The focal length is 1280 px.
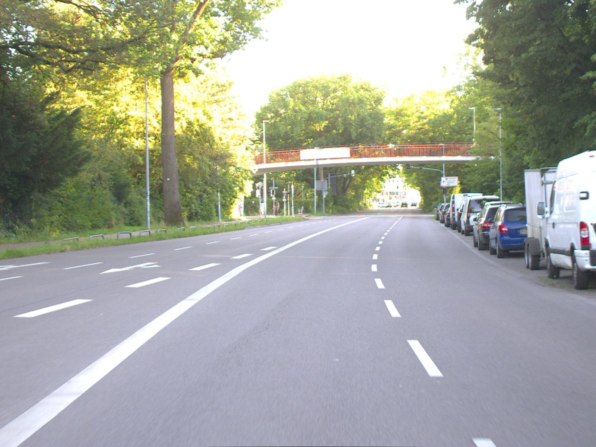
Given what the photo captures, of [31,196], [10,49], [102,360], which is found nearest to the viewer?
[102,360]

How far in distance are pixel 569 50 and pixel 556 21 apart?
3.43ft

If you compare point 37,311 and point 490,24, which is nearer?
point 37,311

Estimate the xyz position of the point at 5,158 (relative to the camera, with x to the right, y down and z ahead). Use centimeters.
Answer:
(-1107, -242, 4833)

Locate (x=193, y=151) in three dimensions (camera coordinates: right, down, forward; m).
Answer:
(-6.49, -4.42, 79.44)

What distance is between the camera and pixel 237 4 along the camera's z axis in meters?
68.6

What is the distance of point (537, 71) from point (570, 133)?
86.5 inches

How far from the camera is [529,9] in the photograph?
38.9 metres

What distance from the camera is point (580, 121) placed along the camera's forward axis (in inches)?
1542

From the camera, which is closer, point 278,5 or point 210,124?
point 278,5

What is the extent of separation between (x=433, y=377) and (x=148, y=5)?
104 feet

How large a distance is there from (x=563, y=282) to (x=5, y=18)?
2108 centimetres

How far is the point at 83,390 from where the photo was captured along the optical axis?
1040 cm

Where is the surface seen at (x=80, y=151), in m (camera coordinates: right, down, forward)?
(-8.50, -2.78, 49.85)

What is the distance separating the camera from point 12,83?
47.9 meters

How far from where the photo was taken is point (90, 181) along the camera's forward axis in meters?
59.9

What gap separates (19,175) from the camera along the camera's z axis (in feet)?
161

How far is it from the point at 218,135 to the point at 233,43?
35.3 feet

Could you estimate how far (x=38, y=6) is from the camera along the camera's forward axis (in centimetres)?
3900

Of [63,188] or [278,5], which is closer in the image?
[63,188]

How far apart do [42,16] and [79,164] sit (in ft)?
35.9

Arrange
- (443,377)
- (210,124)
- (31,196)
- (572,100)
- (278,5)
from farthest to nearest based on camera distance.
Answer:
1. (210,124)
2. (278,5)
3. (31,196)
4. (572,100)
5. (443,377)

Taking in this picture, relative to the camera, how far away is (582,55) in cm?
4519
